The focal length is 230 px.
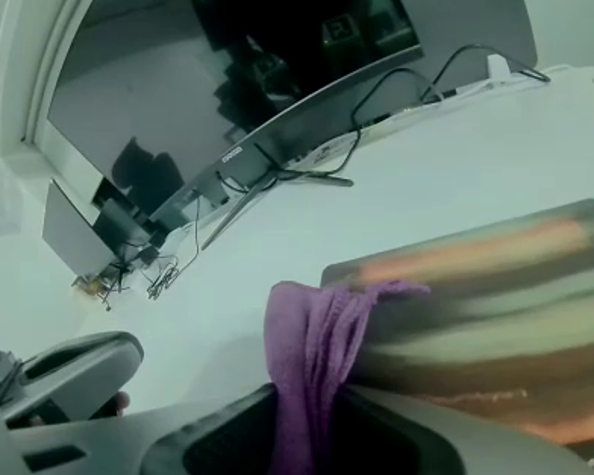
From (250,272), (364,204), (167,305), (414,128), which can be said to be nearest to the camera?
(364,204)

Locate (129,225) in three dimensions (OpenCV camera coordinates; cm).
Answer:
(-60.0, -5.8, 73.4)

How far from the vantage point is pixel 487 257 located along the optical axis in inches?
4.90

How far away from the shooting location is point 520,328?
8.4 cm

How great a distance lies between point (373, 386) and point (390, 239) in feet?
0.406

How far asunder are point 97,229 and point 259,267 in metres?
0.774

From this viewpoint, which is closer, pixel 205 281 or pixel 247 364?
pixel 247 364

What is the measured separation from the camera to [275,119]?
0.317 metres

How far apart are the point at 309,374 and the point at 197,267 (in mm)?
376

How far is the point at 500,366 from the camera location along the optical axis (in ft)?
0.260

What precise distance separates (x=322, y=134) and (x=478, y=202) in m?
0.355

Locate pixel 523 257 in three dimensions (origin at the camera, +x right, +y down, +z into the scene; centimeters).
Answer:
(14.4, 0.8, 10.8)

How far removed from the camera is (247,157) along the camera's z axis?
49.9cm

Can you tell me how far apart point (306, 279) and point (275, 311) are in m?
0.094

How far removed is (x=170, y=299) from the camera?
0.391 metres

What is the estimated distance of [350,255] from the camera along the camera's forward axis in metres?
0.207

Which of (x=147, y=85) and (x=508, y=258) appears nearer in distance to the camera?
(x=508, y=258)

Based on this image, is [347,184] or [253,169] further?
[253,169]

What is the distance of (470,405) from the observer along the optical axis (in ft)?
0.248

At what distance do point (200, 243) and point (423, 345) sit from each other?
485 millimetres

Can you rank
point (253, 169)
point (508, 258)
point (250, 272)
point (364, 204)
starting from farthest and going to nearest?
point (253, 169)
point (250, 272)
point (364, 204)
point (508, 258)

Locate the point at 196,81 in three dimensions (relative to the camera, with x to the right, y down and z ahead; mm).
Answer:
(-145, -227, 292)

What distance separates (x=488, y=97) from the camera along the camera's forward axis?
0.280 meters
